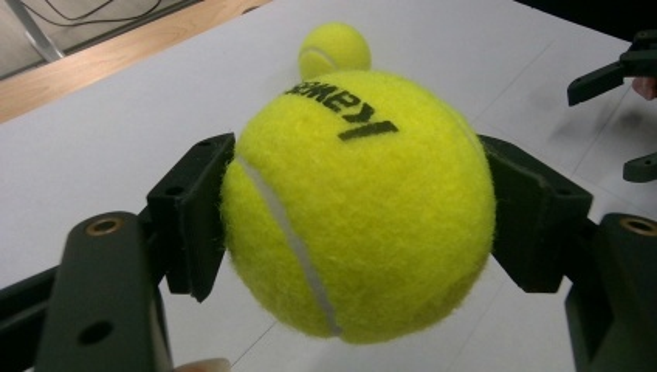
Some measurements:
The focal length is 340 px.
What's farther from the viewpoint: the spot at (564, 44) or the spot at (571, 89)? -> the spot at (564, 44)
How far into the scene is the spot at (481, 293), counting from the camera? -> approximately 0.222 metres
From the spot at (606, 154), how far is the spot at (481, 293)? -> approximately 0.195 metres
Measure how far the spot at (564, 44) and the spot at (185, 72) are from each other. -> approximately 0.438 metres
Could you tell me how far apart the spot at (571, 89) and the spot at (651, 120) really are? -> approximately 0.122 metres
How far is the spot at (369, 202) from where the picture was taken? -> approximately 0.068 metres
